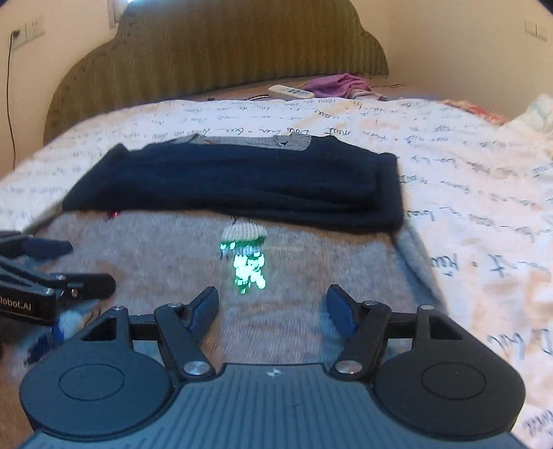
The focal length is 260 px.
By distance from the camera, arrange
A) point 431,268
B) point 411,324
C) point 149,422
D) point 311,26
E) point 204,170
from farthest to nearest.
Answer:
point 311,26 → point 204,170 → point 431,268 → point 411,324 → point 149,422

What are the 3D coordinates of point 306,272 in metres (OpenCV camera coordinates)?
(0.020, 0.026, 0.161)

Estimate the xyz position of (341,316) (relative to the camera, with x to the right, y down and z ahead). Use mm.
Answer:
(29, 37, 105)

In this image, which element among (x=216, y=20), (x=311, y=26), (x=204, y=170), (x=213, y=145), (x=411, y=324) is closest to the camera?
(x=411, y=324)

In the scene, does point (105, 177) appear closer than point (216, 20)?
Yes

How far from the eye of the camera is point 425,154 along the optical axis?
11.80 inches

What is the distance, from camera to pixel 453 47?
1048 millimetres

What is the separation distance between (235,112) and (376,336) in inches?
18.86

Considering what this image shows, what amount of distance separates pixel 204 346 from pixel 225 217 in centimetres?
11.2

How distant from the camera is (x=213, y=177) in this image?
9.37 inches

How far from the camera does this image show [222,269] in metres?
0.166

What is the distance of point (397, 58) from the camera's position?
1.441 meters

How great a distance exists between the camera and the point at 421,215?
197 millimetres

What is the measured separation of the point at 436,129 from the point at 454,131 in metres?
0.035

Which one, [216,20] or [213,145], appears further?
[216,20]

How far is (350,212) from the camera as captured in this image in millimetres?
196

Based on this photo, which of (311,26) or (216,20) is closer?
(216,20)

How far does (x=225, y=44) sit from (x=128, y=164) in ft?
3.049

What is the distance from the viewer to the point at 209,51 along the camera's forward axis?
2.804 ft

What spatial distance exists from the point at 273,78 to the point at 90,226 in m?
1.170

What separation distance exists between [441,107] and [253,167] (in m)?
0.495

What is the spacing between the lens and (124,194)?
0.762ft

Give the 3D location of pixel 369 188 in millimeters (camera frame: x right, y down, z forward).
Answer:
(80, -36, 203)
